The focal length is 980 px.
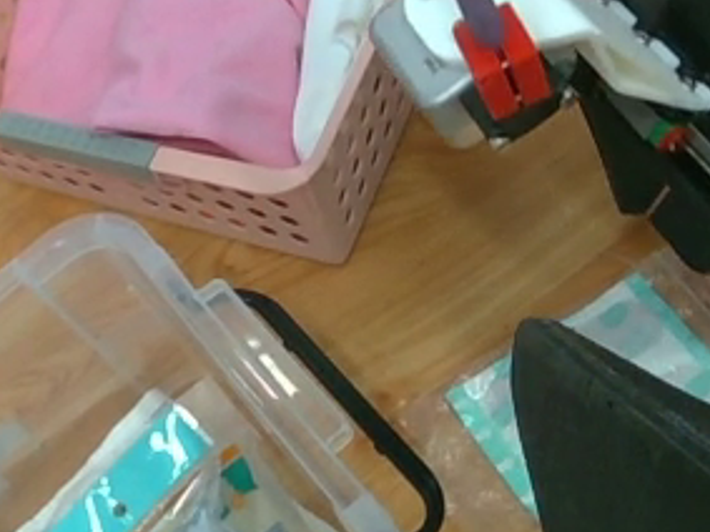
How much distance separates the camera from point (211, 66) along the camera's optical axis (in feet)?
1.23

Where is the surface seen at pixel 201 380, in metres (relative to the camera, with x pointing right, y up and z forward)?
(-0.058, -0.042, 0.365)

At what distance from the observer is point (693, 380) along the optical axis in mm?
373

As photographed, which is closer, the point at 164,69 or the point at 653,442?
the point at 653,442

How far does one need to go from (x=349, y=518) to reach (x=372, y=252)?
0.617 feet

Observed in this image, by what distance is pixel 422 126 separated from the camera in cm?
44.9

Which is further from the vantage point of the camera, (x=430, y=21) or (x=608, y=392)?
(x=430, y=21)

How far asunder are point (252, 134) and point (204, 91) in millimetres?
25

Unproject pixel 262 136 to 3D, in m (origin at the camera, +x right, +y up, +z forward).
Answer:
(-0.036, 0.049, 0.369)

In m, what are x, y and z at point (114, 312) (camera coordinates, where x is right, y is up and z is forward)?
(-0.084, -0.016, 0.334)

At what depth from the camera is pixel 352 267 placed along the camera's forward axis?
421 millimetres

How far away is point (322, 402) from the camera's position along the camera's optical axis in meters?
0.27

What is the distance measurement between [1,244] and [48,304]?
0.543 feet

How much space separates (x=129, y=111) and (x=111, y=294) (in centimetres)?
8.0

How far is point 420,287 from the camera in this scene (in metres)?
0.41

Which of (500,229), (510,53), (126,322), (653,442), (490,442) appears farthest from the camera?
(500,229)

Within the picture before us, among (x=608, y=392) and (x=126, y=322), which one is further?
(x=126, y=322)

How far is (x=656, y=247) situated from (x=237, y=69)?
17.8cm

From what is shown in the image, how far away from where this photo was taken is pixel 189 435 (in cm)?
33.5

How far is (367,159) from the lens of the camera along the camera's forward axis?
0.41 m

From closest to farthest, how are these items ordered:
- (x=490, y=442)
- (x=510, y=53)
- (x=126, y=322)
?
(x=510, y=53)
(x=126, y=322)
(x=490, y=442)

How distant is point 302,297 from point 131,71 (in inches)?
4.66

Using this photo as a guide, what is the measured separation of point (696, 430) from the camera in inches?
4.06
